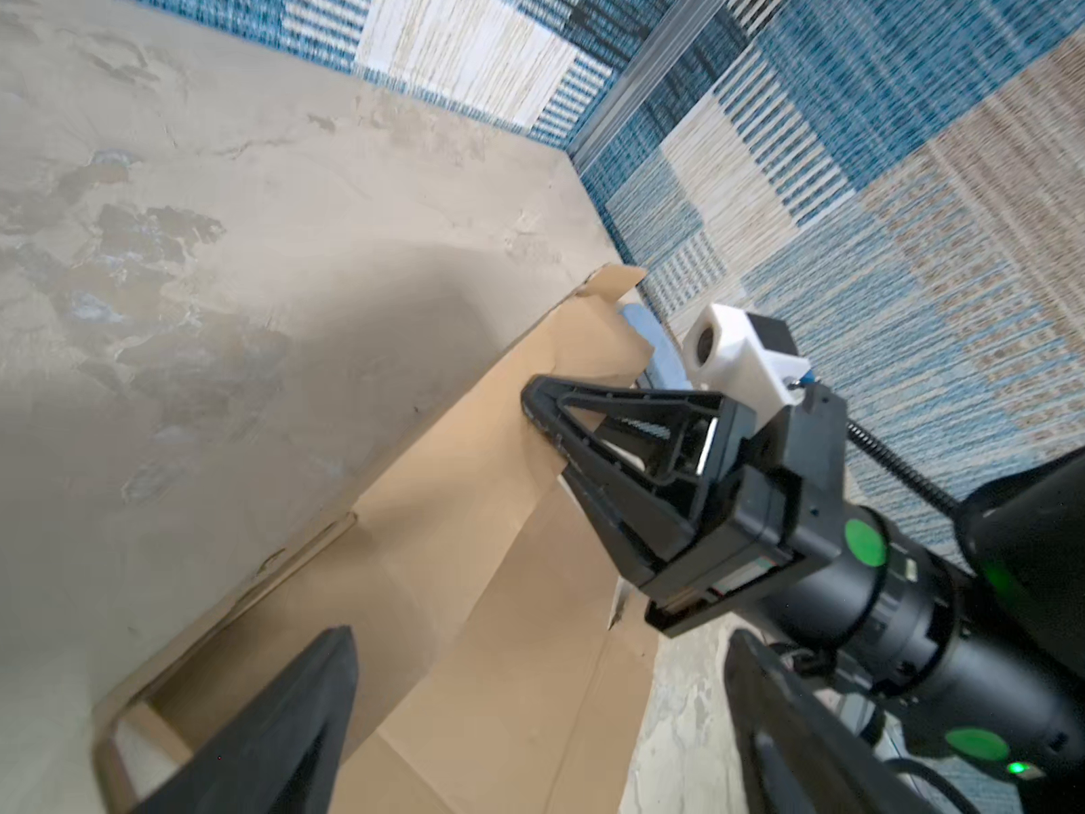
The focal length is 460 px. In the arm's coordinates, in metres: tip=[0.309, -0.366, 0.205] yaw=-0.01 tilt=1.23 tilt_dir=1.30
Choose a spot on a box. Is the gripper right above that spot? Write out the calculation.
Box: pixel (461, 566)
Where the gripper would land: (409, 695)
Gap right in the picture ≈ 0.007 m
Gap up in the picture ≈ 0.033 m
Picture right, in the arm's axes = (cos(yaw), sin(yaw)) = (cos(-0.01), sin(-0.01)) = (1.000, -0.010)
Picture up, in the arm's axes = (-sin(yaw), cos(yaw)) = (0.010, 1.000)
Move = gap right × picture right + gap up × picture up = 0.007 × (1.000, -0.010) + 0.033 × (0.010, 1.000) = (0.007, 0.033) m
Target = tip + move = (0.309, -0.366) + (0.007, 0.033) = (0.316, -0.333) m
Distance to move = √(0.007² + 0.033²) = 0.034 m
Lined up (within 0.02 m)? 0.034 ≥ 0.02, so no
